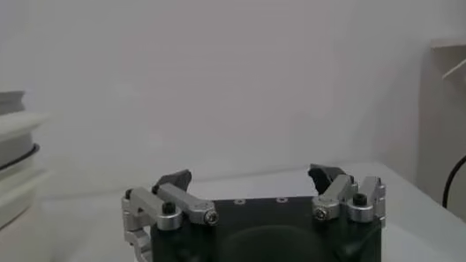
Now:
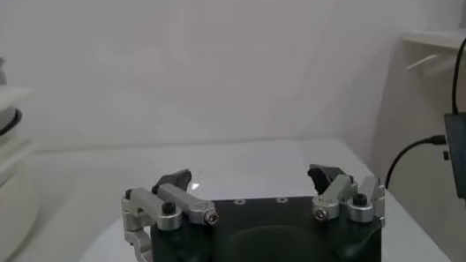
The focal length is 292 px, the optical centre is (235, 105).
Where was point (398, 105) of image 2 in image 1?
[438, 119]
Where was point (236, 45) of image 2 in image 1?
[255, 70]
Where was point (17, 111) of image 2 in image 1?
[35, 145]
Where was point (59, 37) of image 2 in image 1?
[80, 76]
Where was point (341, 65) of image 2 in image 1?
[368, 81]
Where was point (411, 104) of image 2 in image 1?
[453, 117]
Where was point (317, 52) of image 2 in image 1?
[341, 70]
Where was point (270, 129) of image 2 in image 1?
[299, 156]
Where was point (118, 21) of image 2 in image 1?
[137, 56]
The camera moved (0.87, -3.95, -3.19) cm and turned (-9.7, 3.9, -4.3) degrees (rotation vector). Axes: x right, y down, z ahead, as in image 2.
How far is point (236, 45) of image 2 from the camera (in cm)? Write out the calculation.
In image 1: (255, 70)
Lens distortion: small
Corrected for the turn = (255, 70) rotated by (9.7, -3.9, 4.3) degrees = (240, 19)
Parallax in y = 19 − 45 = -26 px
Pixels from centre = 19 − 105 = -86 px
Depth = (focal length × move down − pixels from centre × move ahead) / parallax = (292 × (-3.95) − (-86) × (-3.19)) / (-26) = (-1153.4 − 274.34) / (-26) = -1427.74 / (-26) = 54.9 cm
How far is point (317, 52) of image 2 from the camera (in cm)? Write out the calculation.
In image 1: (341, 70)
Lens distortion: small
Corrected for the turn = (341, 70) rotated by (9.7, -3.9, 4.3) degrees = (326, 27)
Parallax in y = 27 − 52 = -25 px
Pixels from centre = 27 − 105 = -78 px
Depth = (focal length × move down − pixels from centre × move ahead) / parallax = (292 × (-3.95) − (-78) × (-3.19)) / (-25) = (-1153.4 − 248.82) / (-25) = -1402.22 / (-25) = 56.1 cm
